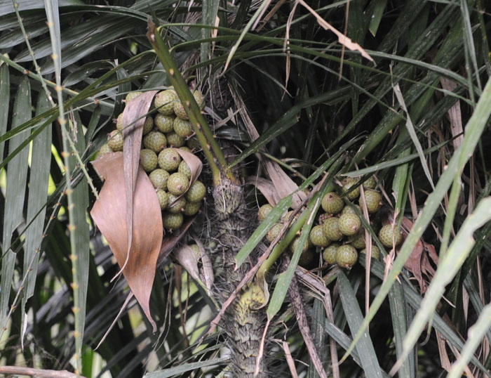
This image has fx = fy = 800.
1. What's the depth of the dried brown leaf at (x=141, y=225) in this frame? Reply in plain English.
The camera is 85.4 cm from the dried brown leaf at (x=141, y=225).
2. Taking depth into account, what's the distance between the dried brown leaf at (x=141, y=225) and the cluster of rattan fruit at (x=339, y=226)? Reply in plain English.
Around 22.3 cm.
3. Depth reading at the cluster of rattan fruit at (x=339, y=226)? Reply in plain English.
Maybe 89.7 cm.
